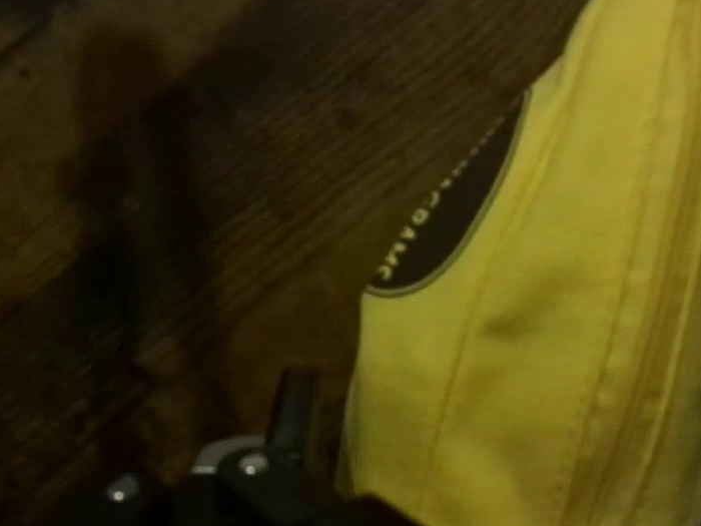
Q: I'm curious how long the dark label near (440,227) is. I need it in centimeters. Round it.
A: about 4 cm
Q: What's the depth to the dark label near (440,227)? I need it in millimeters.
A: about 151 mm
